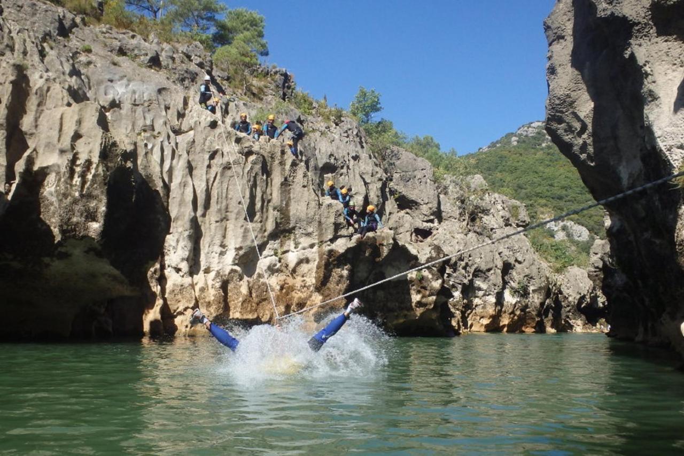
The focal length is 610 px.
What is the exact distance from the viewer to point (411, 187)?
37.8 m

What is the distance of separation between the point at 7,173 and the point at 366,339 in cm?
1267

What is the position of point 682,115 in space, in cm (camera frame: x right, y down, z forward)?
(639, -211, 1138)

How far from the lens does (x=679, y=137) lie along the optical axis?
1140cm

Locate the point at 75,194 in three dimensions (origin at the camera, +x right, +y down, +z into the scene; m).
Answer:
(-7.70, -0.96, 17.50)

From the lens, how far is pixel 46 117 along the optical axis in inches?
709

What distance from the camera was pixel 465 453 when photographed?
5824 millimetres

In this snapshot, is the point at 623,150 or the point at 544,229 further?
the point at 544,229

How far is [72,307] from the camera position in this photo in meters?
19.9

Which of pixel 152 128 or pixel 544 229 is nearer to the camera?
pixel 152 128

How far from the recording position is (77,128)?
59.3 feet

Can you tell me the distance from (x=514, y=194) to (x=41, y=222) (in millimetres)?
66609

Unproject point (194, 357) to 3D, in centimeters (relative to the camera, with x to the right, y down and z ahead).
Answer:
(-341, 301, 1405)

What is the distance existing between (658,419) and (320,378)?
5.27m

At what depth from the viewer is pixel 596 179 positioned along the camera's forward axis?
17.2m

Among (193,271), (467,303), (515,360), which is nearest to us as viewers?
(515,360)

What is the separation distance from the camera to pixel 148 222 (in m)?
20.6

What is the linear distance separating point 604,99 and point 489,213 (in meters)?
27.8

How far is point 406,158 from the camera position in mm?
39344

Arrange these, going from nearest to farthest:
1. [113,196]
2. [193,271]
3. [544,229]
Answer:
[113,196] < [193,271] < [544,229]

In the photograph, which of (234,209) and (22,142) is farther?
(234,209)

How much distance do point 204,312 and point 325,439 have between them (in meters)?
16.3

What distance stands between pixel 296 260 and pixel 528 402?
51.6 ft
